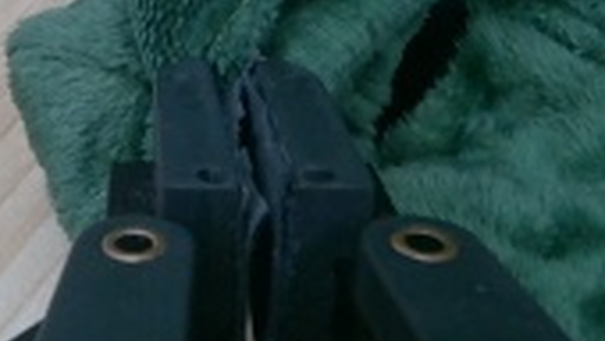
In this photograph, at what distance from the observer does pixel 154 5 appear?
11.6cm

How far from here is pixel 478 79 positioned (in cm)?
14.0

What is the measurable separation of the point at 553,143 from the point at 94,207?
7.5 centimetres

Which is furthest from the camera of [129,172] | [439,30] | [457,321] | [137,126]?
[439,30]

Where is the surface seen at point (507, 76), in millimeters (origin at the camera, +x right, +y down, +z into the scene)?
(34, -16, 140)

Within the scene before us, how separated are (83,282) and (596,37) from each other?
4.57 inches

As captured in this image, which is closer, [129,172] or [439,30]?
[129,172]

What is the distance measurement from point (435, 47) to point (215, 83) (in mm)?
55

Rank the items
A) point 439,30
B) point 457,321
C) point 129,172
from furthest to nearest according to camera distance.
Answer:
point 439,30
point 129,172
point 457,321

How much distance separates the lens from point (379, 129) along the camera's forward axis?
0.430 feet

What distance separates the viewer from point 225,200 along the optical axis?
0.079 metres

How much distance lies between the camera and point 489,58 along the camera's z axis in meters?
0.140

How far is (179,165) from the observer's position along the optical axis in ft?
0.269

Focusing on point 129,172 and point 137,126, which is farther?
point 137,126

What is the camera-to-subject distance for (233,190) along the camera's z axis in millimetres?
79

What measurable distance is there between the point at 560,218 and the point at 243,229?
0.157 ft

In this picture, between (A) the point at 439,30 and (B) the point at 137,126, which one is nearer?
(B) the point at 137,126

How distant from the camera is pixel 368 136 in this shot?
0.405 feet

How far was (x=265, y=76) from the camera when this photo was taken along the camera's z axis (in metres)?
0.098

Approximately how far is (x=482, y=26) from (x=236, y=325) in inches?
3.30

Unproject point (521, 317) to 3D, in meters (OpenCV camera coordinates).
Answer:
(0.017, 0.011, 0.067)

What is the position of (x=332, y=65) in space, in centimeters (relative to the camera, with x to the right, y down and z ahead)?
(0.4, -1.5, 11.2)

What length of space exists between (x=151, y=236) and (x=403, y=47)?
71 millimetres
